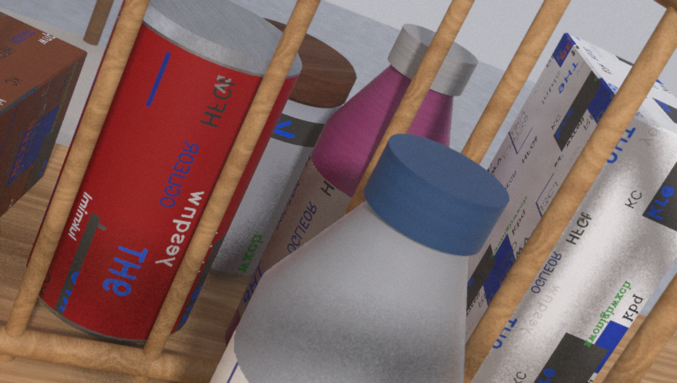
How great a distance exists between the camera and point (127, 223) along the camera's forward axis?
1.098ft

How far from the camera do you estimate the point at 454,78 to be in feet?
1.111

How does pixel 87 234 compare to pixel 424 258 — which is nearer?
pixel 424 258

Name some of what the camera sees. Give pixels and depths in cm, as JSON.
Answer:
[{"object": "can", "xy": [160, 165], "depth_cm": 32.6}]

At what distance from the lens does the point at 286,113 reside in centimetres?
39.6

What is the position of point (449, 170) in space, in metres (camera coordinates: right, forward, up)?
(0.025, 0.215, 0.005)

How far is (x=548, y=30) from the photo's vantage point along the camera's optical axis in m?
0.265

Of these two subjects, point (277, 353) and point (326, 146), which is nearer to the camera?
point (277, 353)

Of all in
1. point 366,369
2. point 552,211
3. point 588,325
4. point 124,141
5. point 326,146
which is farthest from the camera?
point 326,146

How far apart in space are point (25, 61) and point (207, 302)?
0.403 feet

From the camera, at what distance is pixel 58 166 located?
45.8 cm

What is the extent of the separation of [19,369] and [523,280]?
0.177 m

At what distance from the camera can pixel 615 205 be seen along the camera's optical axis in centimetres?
27.9

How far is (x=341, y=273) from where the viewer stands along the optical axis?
21.2 cm

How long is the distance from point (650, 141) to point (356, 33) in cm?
454.3

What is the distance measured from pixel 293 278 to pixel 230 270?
0.213 m

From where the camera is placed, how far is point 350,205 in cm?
33.6

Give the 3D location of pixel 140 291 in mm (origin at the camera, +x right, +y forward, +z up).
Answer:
(-71, 347, -36)
